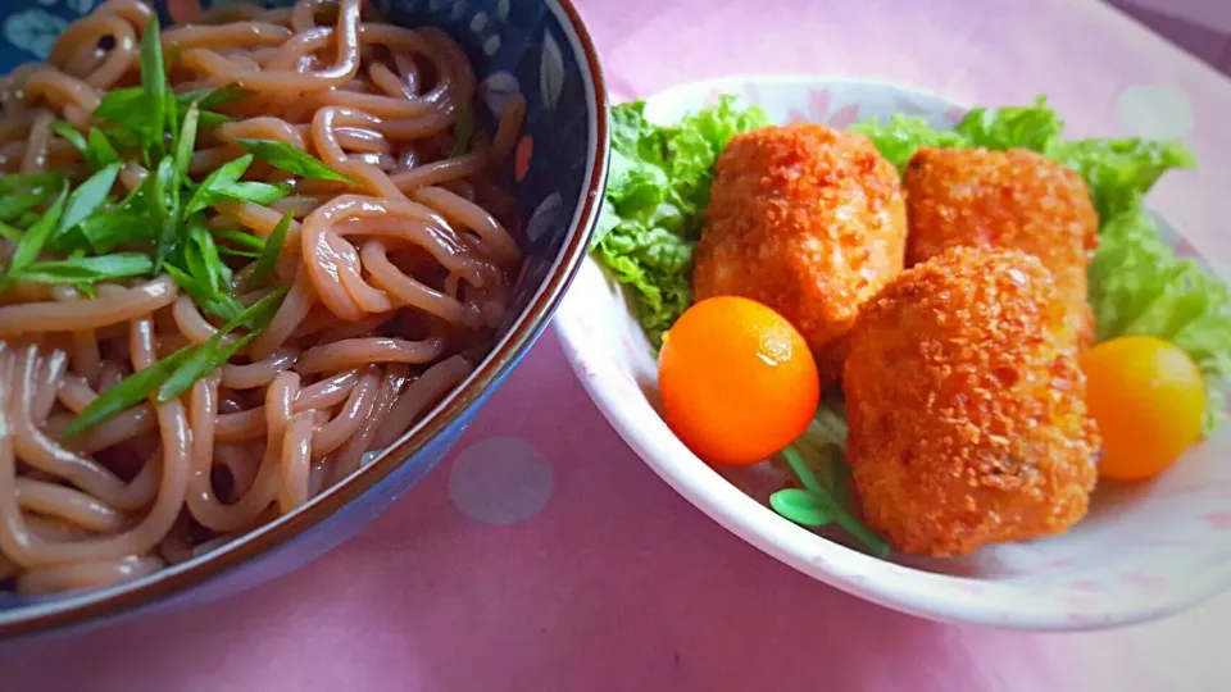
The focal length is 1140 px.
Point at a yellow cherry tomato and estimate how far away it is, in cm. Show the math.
Location: (736, 381)
Opposite edges: (700, 301), (771, 454)
Size in pixels = √((771 − 700)² + (454 − 301)²) = 169 px
Actual size ≈ 2.8 cm
Depth = focal length × actual size ÷ size in pixels = 1140 × 2.8 ÷ 169 = 18.9 cm
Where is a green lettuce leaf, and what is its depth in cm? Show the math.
Location: (1123, 233)
Opposite edges: (972, 110), (1229, 341)
Size in pixels = √((1229 − 972)² + (341 − 110)²) = 346 px
Actual size ≈ 6.9 cm
Depth = focal length × actual size ÷ size in pixels = 1140 × 6.9 ÷ 346 = 22.7 cm
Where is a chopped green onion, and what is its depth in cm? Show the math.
Location: (89, 268)
Opposite edges: (16, 274), (153, 263)
Size in pixels = √((153 − 16)² + (274 − 263)²) = 137 px
Actual size ≈ 1.9 cm
Depth = focal length × actual size ÷ size in pixels = 1140 × 1.9 ÷ 137 = 15.8 cm
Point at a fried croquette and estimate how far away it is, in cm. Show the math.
Location: (968, 406)
Opposite edges: (963, 247), (971, 550)
Size in pixels = √((971 − 963)² + (550 − 247)²) = 303 px
Actual size ≈ 4.8 cm
Depth = focal length × actual size ÷ size in pixels = 1140 × 4.8 ÷ 303 = 18.1 cm
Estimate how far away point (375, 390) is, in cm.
16.7
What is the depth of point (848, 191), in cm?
20.6
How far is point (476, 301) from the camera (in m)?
0.177
